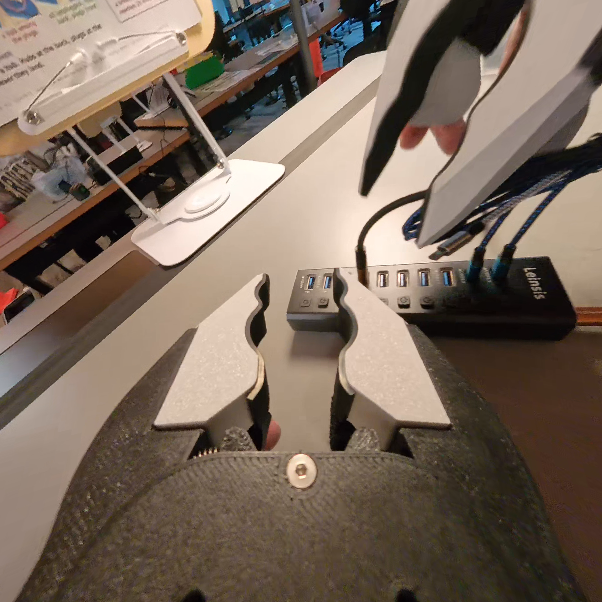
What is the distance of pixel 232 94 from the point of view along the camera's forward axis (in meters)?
1.447

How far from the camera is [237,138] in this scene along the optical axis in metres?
3.249

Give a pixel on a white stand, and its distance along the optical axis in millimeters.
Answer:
(208, 208), 359 millimeters

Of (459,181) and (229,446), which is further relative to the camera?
(459,181)

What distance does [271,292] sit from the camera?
240mm

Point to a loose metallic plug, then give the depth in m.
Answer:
(456, 244), 0.125 m

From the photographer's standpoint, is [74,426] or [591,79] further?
[74,426]

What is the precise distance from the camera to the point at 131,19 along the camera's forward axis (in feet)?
0.934

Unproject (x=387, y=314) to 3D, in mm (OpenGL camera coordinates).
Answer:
(34, -5, -100)

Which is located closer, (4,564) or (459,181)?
(459,181)

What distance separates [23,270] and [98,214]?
42.5 cm

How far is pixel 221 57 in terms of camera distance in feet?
5.709

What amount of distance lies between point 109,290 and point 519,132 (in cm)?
40.4

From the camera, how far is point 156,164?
1331mm

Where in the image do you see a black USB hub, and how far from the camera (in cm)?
(488, 309), 14.6 cm

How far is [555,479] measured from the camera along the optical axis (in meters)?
0.116

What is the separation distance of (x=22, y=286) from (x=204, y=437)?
12.476 feet

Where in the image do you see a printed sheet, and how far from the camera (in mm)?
(58, 42), 259 mm

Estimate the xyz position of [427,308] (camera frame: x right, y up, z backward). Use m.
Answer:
(0.079, -0.005, -0.158)

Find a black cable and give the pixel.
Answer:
(371,219)

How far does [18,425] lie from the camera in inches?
9.25

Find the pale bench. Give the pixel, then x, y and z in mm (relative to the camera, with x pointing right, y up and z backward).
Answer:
(309,202), at (11, 121, -310)

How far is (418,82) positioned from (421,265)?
0.335 feet
